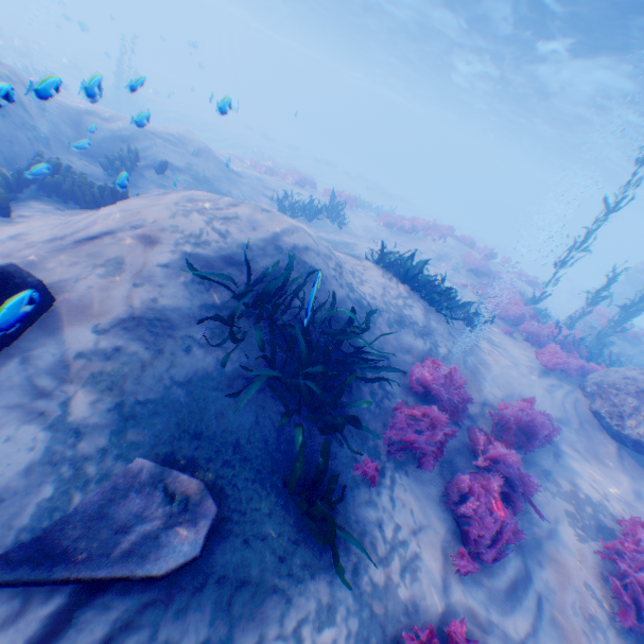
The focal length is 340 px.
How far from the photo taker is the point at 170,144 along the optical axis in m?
12.2

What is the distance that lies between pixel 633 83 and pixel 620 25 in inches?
212

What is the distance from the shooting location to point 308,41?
51318 mm

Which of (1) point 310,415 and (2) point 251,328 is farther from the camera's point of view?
(2) point 251,328

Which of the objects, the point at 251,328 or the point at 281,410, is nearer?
the point at 281,410

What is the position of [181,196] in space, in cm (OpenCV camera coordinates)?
(-255, -228, 627)

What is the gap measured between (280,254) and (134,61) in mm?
69014

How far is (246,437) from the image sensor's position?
13.5 feet

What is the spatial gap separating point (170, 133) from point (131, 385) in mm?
12096

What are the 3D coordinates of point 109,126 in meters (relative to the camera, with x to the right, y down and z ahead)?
(-6.75, -6.22, 11.03)

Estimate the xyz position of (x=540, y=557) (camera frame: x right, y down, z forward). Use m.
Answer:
(3.25, 3.50, 4.94)

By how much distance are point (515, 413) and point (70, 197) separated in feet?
36.8

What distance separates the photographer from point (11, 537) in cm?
277

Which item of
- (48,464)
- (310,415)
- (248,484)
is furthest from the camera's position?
(310,415)

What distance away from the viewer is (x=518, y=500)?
5.20m

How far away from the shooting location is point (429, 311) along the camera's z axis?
8.48 m

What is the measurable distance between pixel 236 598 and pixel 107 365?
2.71 m

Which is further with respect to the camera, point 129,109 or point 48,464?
point 129,109

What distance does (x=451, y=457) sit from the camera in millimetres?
5831

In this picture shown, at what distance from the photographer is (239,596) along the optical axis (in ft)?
10.2

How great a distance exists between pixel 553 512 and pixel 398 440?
299cm

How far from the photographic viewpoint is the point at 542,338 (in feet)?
37.1

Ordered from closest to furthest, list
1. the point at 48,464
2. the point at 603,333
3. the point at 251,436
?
the point at 48,464 → the point at 251,436 → the point at 603,333
